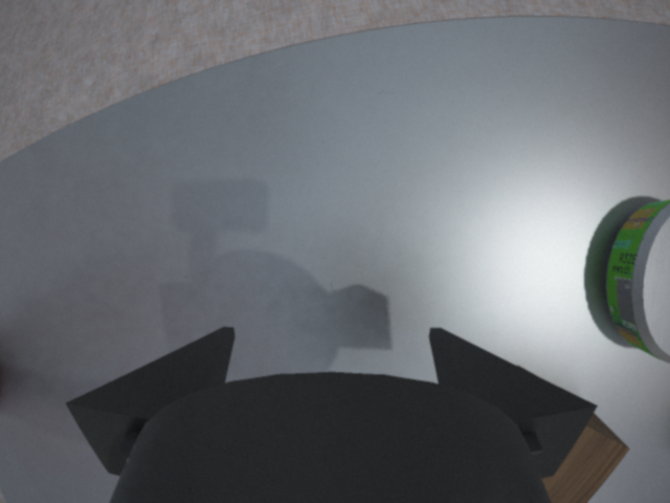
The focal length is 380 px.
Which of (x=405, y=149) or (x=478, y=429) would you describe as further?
(x=405, y=149)

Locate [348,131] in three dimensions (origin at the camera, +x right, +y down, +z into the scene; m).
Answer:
(0.007, -0.062, 0.192)

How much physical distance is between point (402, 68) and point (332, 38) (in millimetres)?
44

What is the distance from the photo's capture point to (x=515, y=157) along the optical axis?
17.7 cm

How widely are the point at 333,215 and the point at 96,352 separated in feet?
0.638

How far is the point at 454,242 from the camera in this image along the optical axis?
0.605 feet

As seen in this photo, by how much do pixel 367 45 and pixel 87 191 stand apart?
0.680 feet

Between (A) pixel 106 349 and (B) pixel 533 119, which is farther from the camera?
(A) pixel 106 349

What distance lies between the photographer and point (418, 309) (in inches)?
7.43

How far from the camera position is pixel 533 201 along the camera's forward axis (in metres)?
0.176

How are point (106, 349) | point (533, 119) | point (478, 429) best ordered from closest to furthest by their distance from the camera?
point (478, 429) < point (533, 119) < point (106, 349)

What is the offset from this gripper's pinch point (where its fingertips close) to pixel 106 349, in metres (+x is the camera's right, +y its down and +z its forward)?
(-0.158, 0.043, 0.108)

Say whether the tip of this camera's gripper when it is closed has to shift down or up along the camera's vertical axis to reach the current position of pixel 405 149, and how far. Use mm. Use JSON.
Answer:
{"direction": "up", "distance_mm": 78}

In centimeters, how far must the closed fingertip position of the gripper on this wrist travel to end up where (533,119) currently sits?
15.3

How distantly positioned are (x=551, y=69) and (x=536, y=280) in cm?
11.6

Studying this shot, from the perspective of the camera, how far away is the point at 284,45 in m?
0.925

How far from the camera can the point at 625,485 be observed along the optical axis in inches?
6.53

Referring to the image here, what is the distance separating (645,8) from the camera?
722 millimetres

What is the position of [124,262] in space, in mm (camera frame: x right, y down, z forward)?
(-136, 7, 220)

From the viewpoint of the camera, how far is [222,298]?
0.208 meters

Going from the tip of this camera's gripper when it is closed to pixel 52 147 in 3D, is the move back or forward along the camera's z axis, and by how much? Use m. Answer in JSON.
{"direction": "forward", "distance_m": 0.113}

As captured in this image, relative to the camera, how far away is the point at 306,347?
200mm

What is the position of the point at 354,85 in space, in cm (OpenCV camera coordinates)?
(1.1, -8.9, 19.0)

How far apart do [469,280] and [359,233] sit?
0.061 m

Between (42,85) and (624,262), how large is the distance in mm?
1758

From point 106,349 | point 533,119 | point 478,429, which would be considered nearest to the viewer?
point 478,429

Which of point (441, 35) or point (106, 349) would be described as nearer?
point (441, 35)
